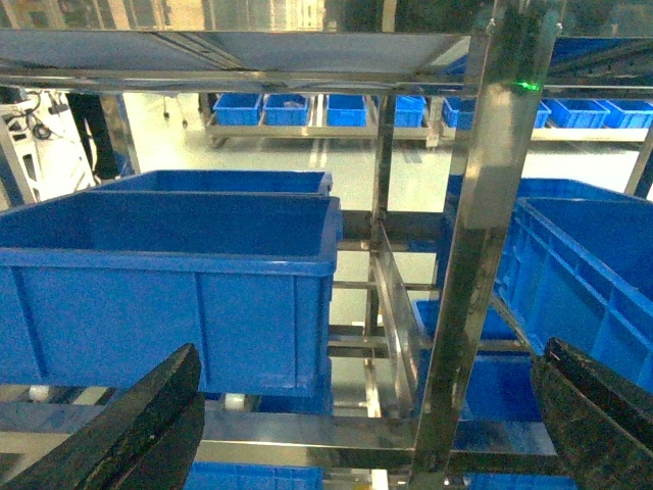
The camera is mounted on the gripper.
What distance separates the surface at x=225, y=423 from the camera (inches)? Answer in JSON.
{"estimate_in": 17.7}
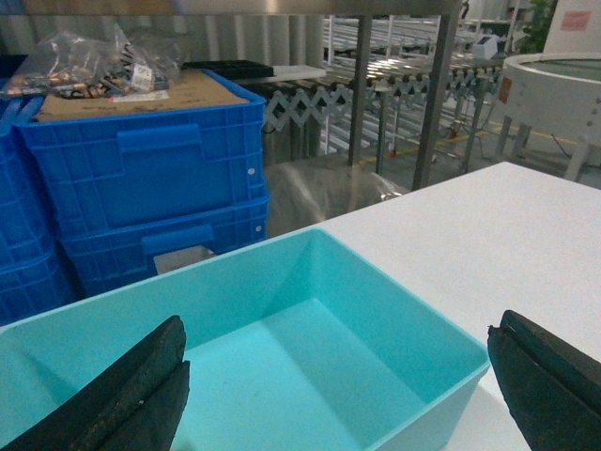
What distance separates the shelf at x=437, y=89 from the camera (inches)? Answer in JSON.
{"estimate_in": 45.3}
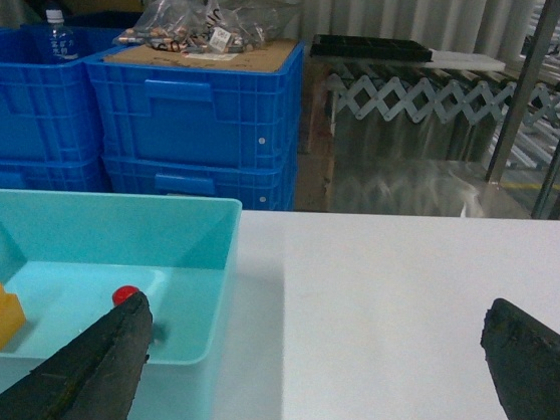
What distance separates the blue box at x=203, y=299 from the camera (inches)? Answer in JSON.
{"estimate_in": 17.9}
